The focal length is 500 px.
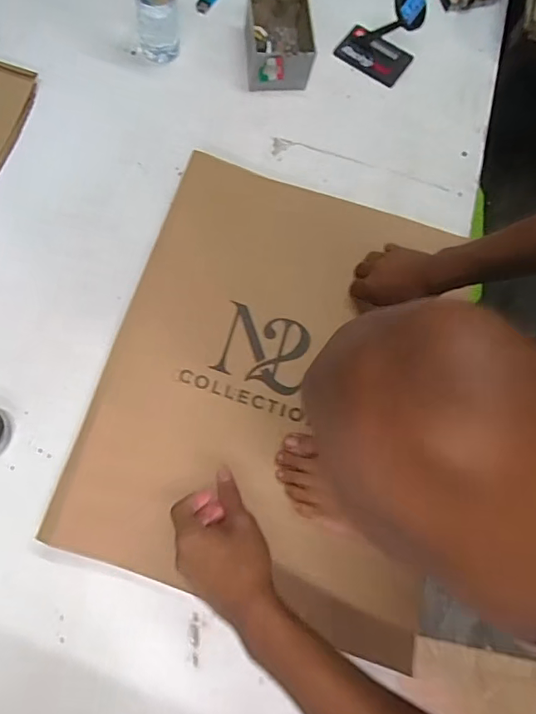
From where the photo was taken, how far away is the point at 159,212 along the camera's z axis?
0.729 metres

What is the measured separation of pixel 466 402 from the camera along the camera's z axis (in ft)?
0.796

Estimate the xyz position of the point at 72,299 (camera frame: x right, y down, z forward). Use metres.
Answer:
(-0.281, -0.087, 0.683)

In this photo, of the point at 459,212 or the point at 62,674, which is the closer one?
the point at 62,674

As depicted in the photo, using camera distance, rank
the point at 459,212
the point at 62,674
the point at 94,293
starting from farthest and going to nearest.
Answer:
the point at 459,212 > the point at 94,293 > the point at 62,674

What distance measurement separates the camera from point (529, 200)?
0.811 meters

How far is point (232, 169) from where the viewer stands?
68.2cm

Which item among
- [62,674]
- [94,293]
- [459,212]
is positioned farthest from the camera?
[459,212]

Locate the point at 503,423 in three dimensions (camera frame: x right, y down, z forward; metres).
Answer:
(0.102, 0.025, 0.243)

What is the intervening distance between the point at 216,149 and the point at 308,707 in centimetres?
68.3

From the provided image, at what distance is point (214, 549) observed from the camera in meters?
0.459

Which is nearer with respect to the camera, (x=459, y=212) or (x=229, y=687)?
(x=229, y=687)

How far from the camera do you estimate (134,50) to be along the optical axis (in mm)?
755

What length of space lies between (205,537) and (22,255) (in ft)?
1.536

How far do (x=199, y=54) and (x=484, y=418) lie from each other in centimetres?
78.3

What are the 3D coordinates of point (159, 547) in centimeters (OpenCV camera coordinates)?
(-12.6, 20.5, 59.2)

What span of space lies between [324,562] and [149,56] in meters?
0.780

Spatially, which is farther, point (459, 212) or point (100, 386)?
point (459, 212)

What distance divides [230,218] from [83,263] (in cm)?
22.4

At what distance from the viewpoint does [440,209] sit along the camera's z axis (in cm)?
77.2

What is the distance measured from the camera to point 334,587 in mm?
619

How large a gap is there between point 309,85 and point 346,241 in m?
0.289

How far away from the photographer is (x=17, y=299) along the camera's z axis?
662mm
